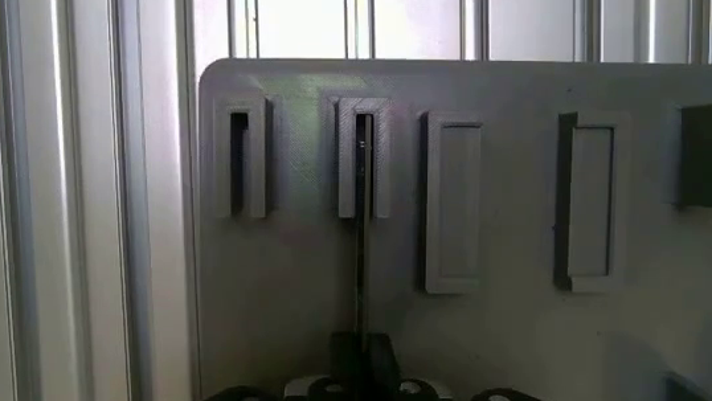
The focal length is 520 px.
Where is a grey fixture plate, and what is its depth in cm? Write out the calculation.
Position in the image: (478, 311)
Endpoints: (469, 394), (473, 63)
Size in pixels = √((473 - 469)² + (394 - 63)²) = 331 px
Actual size ≈ 11.2 cm
Distance from the camera = focal length × actual size / size in pixels = 520 × 11.2 / 331 = 17.6 cm
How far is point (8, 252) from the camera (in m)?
0.179
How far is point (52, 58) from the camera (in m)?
0.175
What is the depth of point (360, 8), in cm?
17.9
